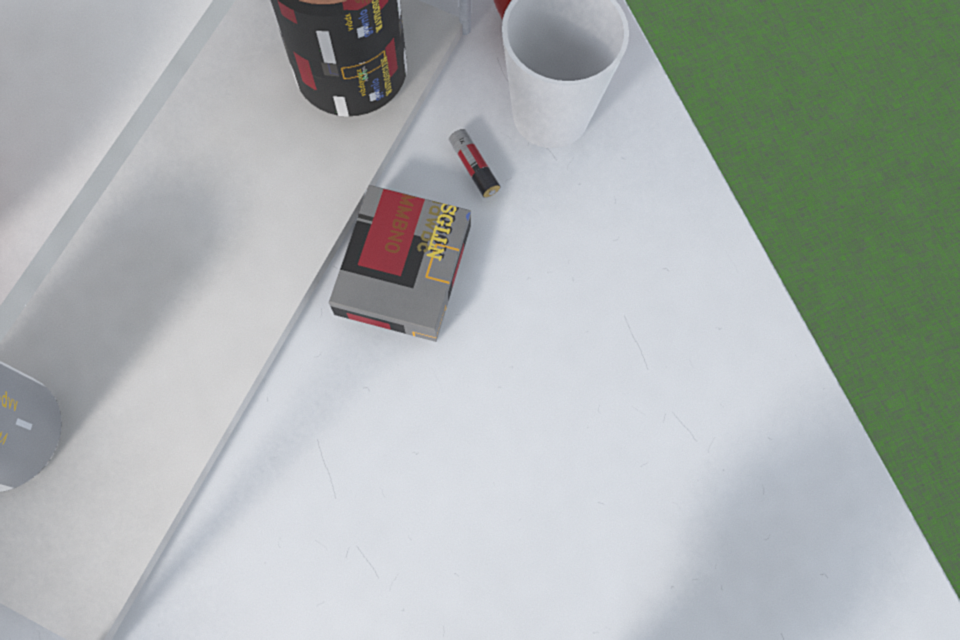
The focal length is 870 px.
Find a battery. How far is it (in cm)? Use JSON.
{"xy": [474, 163], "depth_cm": 60.2}
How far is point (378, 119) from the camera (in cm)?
61.4
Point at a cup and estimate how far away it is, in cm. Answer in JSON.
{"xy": [560, 55], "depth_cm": 60.9}
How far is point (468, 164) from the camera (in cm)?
60.4
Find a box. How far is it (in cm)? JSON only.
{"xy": [401, 263], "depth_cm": 56.4}
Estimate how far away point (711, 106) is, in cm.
152.3
